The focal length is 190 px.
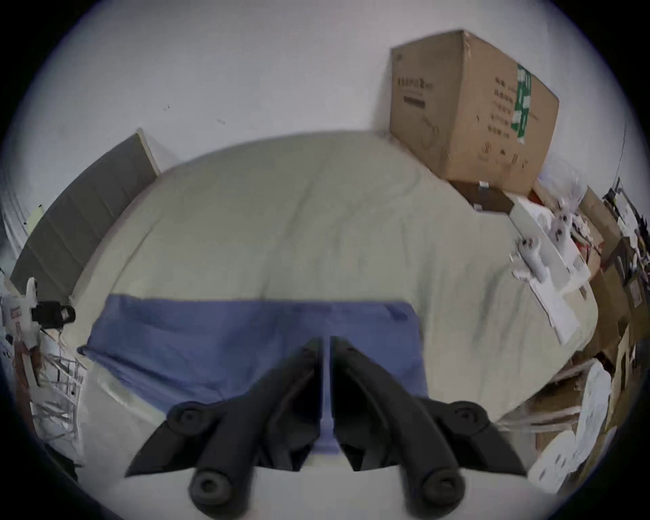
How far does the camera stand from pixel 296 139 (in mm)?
812

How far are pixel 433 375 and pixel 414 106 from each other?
86.7 centimetres

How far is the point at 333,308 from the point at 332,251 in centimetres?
11.2

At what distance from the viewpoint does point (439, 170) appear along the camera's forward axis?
1.669 ft

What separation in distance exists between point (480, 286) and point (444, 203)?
245mm

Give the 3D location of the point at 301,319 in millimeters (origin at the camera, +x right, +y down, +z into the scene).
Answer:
(-32, 81, 255)

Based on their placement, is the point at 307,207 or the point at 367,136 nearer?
the point at 307,207

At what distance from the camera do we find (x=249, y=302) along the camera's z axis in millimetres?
279

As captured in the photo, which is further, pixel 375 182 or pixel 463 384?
pixel 375 182

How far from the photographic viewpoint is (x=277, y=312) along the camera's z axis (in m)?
0.265

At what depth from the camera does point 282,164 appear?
616 millimetres

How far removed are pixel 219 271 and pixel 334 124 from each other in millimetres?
956

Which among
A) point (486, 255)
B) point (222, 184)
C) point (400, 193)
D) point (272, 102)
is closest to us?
point (486, 255)

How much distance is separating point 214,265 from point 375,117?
41.11 inches

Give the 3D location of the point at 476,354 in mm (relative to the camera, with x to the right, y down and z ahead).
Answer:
(219, 136, 199)

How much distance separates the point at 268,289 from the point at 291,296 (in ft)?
0.135

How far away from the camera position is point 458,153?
1.413 feet

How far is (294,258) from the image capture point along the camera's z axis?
33.4cm

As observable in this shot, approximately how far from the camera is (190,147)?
858 millimetres

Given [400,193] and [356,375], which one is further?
[400,193]

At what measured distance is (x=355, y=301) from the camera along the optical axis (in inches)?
10.82

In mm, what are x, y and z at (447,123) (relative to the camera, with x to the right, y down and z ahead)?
(364, -409, 400)

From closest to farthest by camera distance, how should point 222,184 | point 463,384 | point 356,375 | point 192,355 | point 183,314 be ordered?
point 356,375
point 463,384
point 192,355
point 183,314
point 222,184
